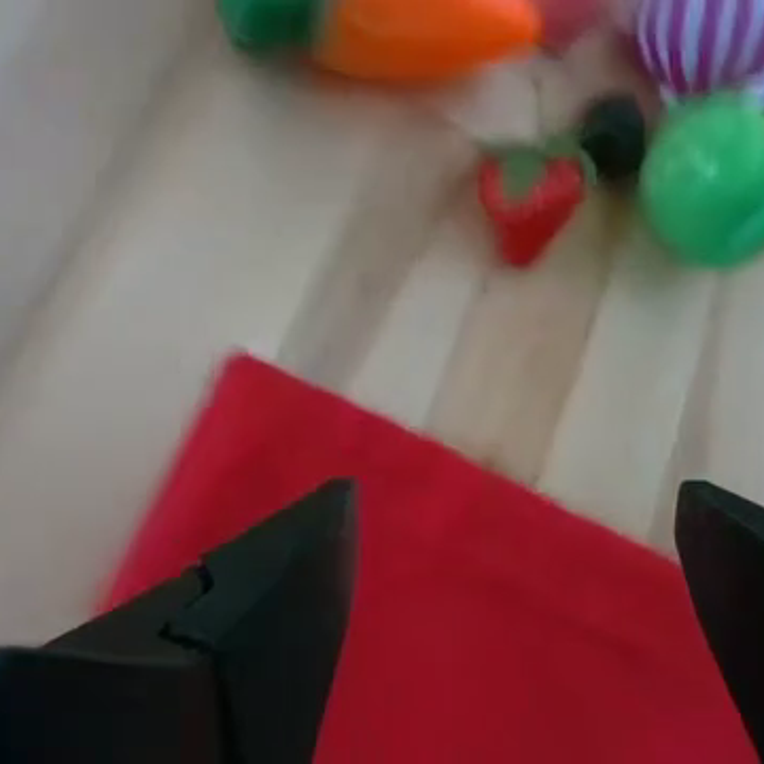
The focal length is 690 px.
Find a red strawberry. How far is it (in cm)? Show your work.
Pixel: (533, 177)
Edges: (534, 147), (534, 262)
Apparent span = 262 − 147 = 115 px
True span ≈ 3.9 cm
Distance = focal length × true span / apparent span = 690 × 3.9 / 115 = 23.4 cm
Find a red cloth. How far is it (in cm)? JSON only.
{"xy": [525, 658], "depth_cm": 21.4}
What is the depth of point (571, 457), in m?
0.25
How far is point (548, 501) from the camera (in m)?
0.23
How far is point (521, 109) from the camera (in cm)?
26.0
